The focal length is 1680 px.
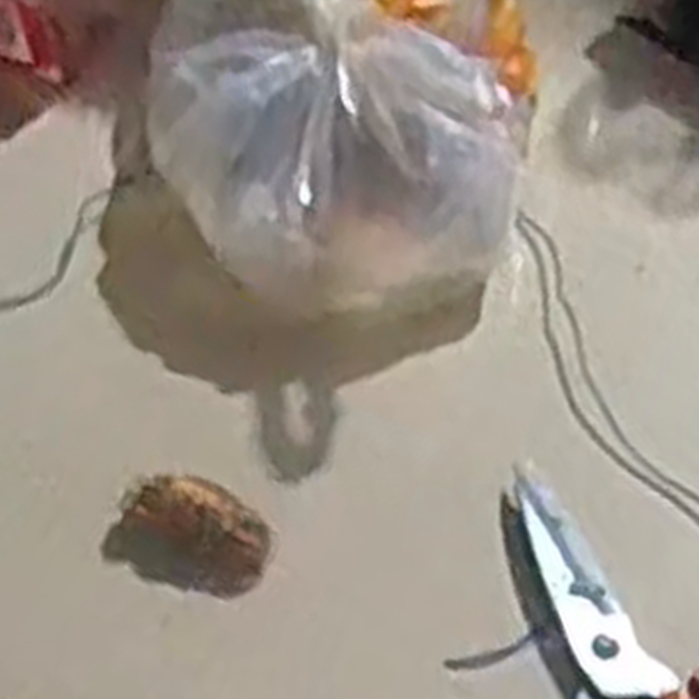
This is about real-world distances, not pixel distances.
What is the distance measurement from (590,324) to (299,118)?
0.14m

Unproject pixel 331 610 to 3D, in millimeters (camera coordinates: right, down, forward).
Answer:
(-7, 96, 615)

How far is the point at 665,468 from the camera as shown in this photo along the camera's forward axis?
631mm

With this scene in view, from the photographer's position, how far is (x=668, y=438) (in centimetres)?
64.1

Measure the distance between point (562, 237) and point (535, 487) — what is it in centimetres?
13.0

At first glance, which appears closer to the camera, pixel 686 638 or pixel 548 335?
pixel 686 638

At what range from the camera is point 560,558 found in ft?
1.96

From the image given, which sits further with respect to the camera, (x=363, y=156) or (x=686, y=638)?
(x=363, y=156)

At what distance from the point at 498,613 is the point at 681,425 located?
0.11 metres

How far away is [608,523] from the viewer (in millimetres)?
613

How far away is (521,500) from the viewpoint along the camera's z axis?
24.33 inches

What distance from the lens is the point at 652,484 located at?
24.64 inches

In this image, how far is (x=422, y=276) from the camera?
68.9 cm

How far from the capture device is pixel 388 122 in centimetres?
66.7

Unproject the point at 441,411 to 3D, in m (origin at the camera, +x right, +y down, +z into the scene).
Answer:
(0.036, 0.024, 0.657)

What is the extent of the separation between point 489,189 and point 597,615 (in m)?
0.19

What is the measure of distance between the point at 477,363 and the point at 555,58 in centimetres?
18.3

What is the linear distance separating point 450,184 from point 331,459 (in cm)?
11.9

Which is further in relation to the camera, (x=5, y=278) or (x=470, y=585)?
(x=5, y=278)

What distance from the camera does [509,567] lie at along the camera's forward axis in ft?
1.99

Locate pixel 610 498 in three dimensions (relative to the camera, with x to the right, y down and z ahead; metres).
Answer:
(0.097, 0.055, 0.622)
